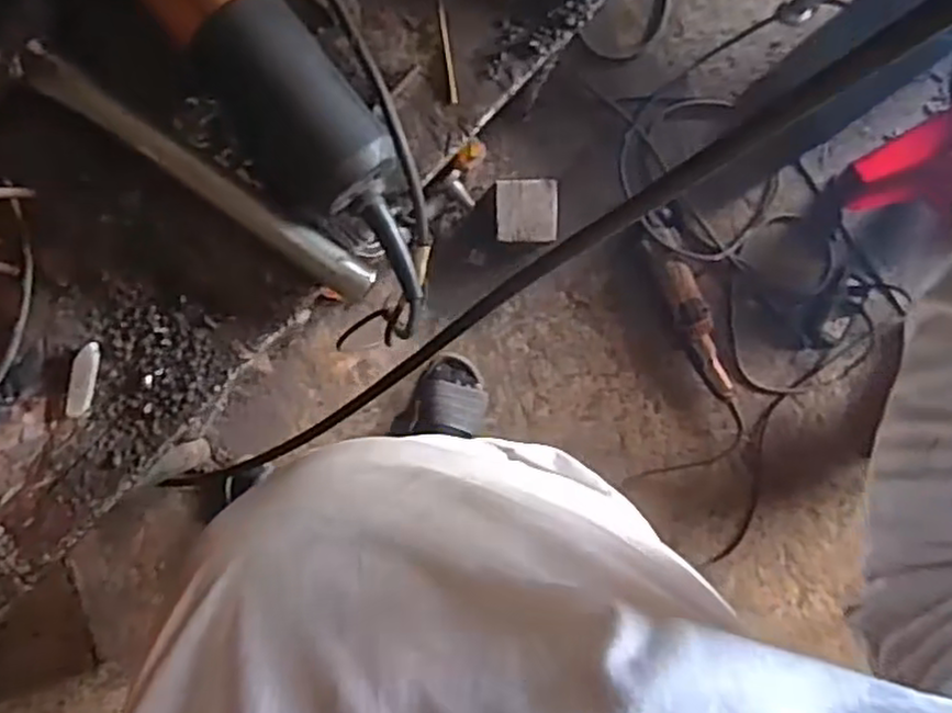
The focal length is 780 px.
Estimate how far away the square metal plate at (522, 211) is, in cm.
127.1
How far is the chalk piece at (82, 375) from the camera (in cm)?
42.9
